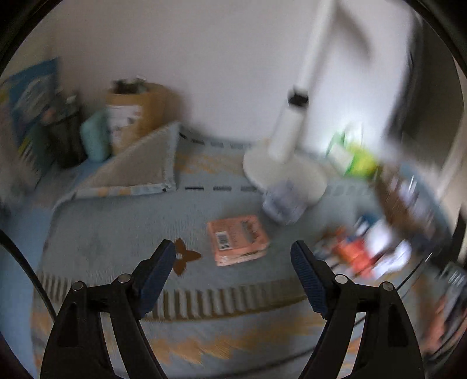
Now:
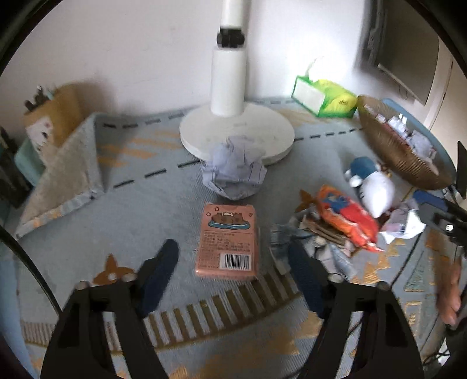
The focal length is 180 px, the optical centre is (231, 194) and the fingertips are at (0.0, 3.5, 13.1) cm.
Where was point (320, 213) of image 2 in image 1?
[332, 245]
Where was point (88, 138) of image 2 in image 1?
[172, 141]
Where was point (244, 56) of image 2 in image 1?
[304, 116]
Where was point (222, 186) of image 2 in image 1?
[275, 212]
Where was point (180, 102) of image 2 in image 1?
[242, 136]
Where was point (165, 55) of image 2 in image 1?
[243, 93]
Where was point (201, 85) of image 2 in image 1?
[261, 127]
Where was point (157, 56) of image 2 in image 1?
[236, 92]
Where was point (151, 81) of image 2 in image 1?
[224, 110]
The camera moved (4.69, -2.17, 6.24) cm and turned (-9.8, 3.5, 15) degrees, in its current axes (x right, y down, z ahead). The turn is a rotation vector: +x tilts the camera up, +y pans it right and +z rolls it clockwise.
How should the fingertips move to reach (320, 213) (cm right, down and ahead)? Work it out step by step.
In image 1: (332, 245)
Lens distortion: too large to triangulate
Depth ≈ 14.1 cm
Right of the camera ≈ 7.6 cm
Down from the camera ≈ 1.7 cm
Offset = (right, down, depth) - fingertips = (7.6, 1.7, 14.1) - (0.0, 3.5, 13.1) = (7.6, -1.8, 1.0) cm
Would the fingertips close on that exact spot? no
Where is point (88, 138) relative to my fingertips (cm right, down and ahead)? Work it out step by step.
In image 1: (172, 141)
Lens distortion: too large to triangulate
Depth ≈ 15.4 cm
Right of the camera ≈ -16.8 cm
Down from the camera ≈ -6.6 cm
Offset = (right, down, depth) - fingertips = (-16.8, -6.6, 15.4) - (0.0, 3.5, 13.1) = (-16.8, -10.1, 2.3) cm
Would the fingertips close on that exact spot? no
